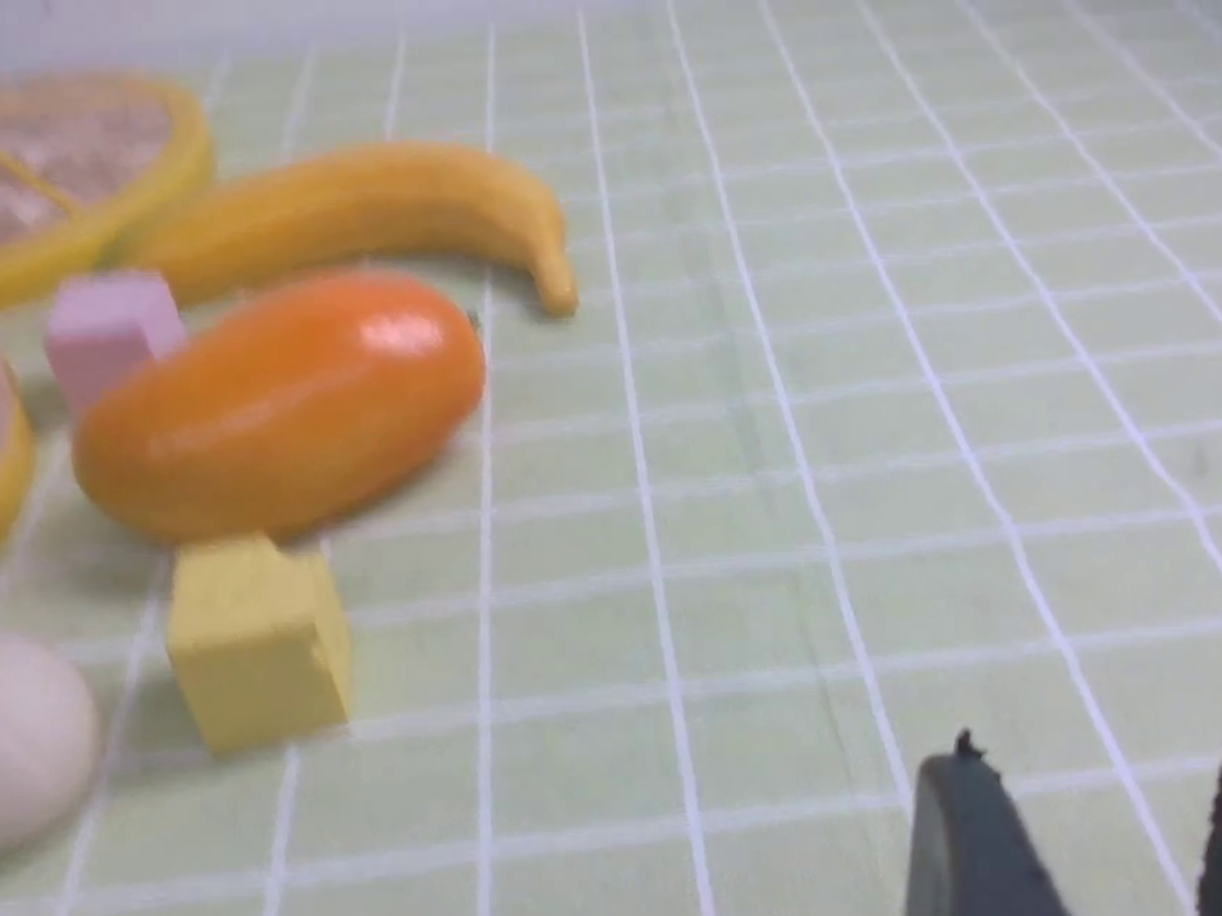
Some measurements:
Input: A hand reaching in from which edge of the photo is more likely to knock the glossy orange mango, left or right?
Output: Left.
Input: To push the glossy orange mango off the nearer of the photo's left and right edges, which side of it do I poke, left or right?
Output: Right.
